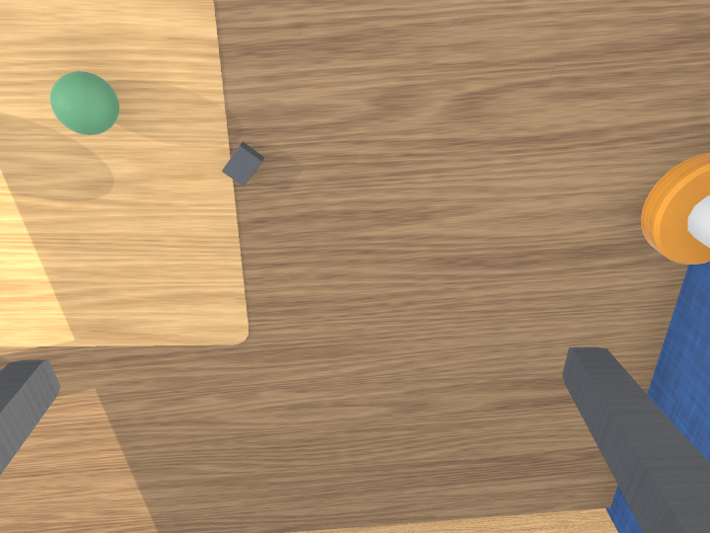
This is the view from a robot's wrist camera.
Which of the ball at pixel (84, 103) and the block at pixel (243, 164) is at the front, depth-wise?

the ball

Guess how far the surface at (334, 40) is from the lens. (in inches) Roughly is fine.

approx. 13 in

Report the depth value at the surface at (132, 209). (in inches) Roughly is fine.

approx. 15 in

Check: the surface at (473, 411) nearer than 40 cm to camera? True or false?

false

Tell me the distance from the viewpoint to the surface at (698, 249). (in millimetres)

approx. 393 mm

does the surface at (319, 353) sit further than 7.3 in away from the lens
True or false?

true

